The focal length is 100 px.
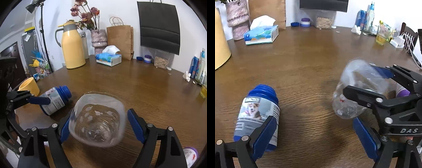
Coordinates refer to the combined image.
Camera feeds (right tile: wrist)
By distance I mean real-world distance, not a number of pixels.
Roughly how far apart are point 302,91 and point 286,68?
8.9cm

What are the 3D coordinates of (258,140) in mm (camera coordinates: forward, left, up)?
(65, 48, -45)

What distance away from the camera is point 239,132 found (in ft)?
0.278

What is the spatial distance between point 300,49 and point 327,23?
31.4 cm

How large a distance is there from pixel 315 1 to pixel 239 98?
518 mm

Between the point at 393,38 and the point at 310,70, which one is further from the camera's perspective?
the point at 393,38

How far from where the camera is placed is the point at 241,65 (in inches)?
10.33

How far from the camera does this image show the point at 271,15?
0.423m

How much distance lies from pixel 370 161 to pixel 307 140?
12.0cm

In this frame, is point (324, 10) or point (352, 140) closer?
point (352, 140)

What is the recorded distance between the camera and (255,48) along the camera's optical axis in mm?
337

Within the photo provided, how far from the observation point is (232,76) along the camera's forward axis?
0.743 ft

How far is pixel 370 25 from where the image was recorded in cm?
63.3

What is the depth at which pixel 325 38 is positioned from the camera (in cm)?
43.7

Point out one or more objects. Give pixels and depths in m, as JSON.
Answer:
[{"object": "cup", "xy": [350, 106], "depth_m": 0.142}, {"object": "blue-capped bottle", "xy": [256, 114], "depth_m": 0.108}]

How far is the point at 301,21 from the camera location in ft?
1.769

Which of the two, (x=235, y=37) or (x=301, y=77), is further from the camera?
(x=235, y=37)

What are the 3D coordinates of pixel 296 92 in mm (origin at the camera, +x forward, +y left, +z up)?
(215, 45, -17)
